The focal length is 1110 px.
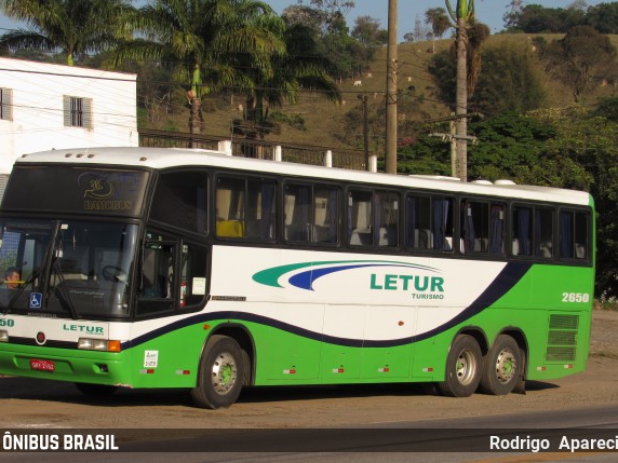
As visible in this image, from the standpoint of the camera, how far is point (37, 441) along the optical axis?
1195cm

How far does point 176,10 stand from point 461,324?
22.9 metres

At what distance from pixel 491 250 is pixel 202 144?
2071 cm

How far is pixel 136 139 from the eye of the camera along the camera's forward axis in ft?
131

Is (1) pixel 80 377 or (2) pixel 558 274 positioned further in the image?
(2) pixel 558 274

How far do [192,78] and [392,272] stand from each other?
2370 centimetres

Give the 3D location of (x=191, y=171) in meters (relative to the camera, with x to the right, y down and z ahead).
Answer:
(-1.59, -0.82, 14.97)

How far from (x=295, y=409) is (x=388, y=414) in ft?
4.59

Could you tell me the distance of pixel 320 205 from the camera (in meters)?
16.9

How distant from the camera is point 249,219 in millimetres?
15752

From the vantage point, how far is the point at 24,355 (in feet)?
47.0

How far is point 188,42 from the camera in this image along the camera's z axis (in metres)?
39.1

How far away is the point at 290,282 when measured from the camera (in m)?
16.4

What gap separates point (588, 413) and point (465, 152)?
18.7 metres

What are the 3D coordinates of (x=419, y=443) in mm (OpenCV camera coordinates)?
(1301, 2487, 13026)

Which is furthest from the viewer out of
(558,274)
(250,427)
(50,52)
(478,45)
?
(50,52)

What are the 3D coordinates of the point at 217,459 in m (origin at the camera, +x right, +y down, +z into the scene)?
(-0.91, 2.28, 11.06)

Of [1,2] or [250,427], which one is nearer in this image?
[250,427]

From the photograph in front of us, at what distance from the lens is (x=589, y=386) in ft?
75.7

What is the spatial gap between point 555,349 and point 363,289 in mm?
5812

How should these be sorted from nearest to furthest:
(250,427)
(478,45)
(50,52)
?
(250,427) < (478,45) < (50,52)

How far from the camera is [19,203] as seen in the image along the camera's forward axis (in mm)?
14853

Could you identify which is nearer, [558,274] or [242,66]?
[558,274]
